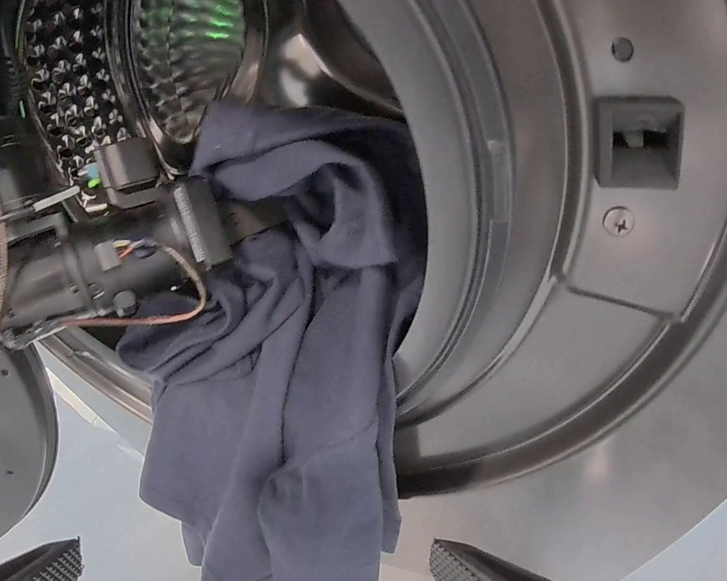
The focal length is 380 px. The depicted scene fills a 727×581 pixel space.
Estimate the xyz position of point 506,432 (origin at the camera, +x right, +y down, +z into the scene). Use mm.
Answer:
(66, 60, 161)

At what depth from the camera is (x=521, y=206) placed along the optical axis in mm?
98

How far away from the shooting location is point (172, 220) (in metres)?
0.178

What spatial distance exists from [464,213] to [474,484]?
156 mm

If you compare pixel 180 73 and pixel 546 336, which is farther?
pixel 180 73

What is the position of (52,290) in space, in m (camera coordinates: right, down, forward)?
(-0.150, -0.006, 0.142)

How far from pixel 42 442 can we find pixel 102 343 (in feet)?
0.475

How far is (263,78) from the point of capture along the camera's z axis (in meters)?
0.355

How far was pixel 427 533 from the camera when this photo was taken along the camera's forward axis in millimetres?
267

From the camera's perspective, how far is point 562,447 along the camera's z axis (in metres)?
0.151

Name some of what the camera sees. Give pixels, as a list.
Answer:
- cloth (275,381)

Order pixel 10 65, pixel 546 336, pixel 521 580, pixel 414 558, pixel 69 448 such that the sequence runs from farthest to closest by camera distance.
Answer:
pixel 69 448
pixel 414 558
pixel 10 65
pixel 546 336
pixel 521 580

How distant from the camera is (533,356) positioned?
0.425 feet

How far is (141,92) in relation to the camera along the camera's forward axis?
1.321ft

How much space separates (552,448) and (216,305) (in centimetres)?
18.9

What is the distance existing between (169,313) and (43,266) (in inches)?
3.02

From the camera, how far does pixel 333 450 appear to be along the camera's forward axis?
0.163 meters

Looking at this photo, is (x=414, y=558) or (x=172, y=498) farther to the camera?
(x=414, y=558)
